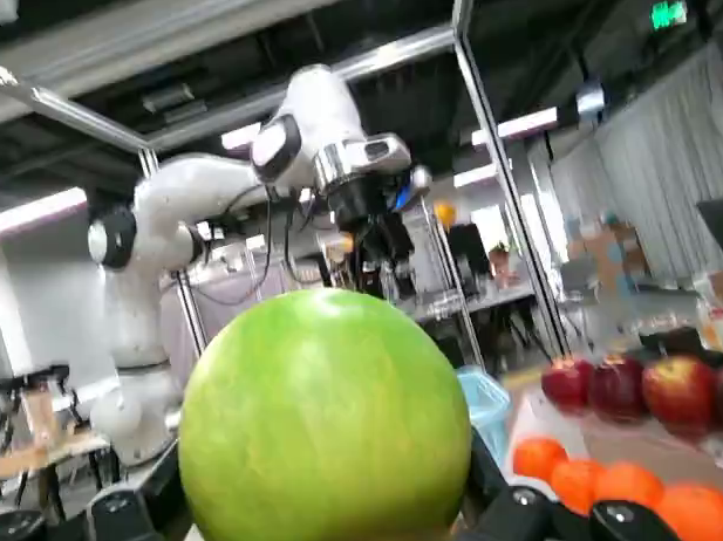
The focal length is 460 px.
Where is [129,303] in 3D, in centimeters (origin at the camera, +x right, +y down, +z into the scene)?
(-43.5, 6.3, 84.5)

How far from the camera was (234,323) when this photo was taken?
0.123 metres

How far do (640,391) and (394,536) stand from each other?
53.4cm

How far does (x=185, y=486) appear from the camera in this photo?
107 mm

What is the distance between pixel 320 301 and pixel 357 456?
1.64 inches

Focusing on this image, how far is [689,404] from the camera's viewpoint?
0.460 metres

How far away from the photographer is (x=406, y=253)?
541 millimetres

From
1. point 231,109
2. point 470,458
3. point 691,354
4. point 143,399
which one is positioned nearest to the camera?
point 470,458

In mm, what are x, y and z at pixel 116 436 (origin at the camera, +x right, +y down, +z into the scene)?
(-442, 299, 809)

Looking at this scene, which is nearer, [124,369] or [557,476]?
[557,476]

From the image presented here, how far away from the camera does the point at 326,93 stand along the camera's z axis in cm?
60.0

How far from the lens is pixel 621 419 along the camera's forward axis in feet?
1.779

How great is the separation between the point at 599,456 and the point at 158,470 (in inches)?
24.76

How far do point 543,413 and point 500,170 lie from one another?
3.076 ft

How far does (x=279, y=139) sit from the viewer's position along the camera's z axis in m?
0.585

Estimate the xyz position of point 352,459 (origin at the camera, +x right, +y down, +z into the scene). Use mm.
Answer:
(-2, 40, 96)

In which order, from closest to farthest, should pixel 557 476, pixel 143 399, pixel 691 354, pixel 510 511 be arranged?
pixel 510 511 < pixel 557 476 < pixel 143 399 < pixel 691 354

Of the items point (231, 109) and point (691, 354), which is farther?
point (231, 109)

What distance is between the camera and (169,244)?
852 mm

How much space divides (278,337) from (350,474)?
35 millimetres

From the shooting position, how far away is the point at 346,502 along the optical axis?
0.095 metres

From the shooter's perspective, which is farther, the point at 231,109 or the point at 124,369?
the point at 231,109

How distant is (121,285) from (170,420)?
284 mm
